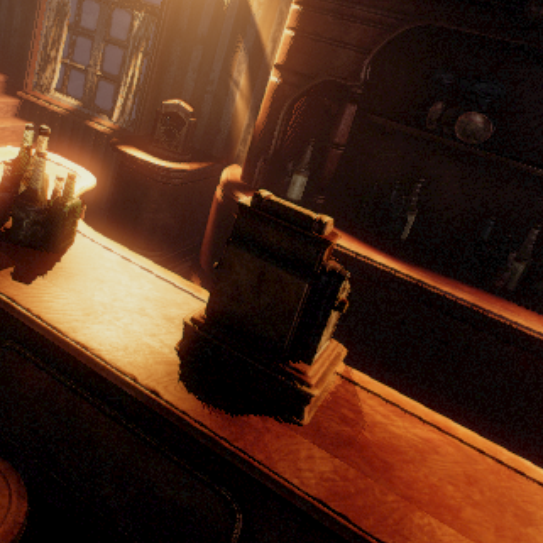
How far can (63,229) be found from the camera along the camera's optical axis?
7.17 feet

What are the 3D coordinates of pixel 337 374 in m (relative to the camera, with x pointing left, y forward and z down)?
(-0.23, 2.14, 0.37)

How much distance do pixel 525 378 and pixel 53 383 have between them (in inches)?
103

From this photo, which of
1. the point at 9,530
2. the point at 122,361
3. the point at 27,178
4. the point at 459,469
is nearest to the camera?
the point at 9,530

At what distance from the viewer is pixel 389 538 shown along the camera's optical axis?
1.53 metres

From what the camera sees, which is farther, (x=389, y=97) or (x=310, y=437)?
(x=389, y=97)

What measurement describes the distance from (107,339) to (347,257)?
2065mm

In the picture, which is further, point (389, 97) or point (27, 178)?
point (389, 97)

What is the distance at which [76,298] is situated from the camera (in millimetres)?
2001

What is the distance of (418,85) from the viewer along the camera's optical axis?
3.82 metres

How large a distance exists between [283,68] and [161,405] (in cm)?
287

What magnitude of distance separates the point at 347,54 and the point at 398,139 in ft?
2.45

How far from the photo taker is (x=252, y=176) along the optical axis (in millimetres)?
4126

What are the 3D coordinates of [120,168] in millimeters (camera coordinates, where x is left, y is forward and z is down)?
(1193, 4089, -818)

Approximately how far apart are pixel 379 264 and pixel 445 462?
1.73 m

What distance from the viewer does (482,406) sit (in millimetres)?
3498

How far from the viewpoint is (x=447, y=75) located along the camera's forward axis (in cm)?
351

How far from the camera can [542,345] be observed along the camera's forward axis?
3305 mm

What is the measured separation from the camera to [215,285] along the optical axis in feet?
6.05

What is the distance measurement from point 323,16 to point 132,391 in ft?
9.72

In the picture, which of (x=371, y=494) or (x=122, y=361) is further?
(x=122, y=361)

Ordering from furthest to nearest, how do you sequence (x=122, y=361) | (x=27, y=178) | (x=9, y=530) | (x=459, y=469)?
(x=27, y=178), (x=459, y=469), (x=122, y=361), (x=9, y=530)

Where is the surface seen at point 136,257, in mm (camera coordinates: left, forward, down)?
(621, 2423, -69)
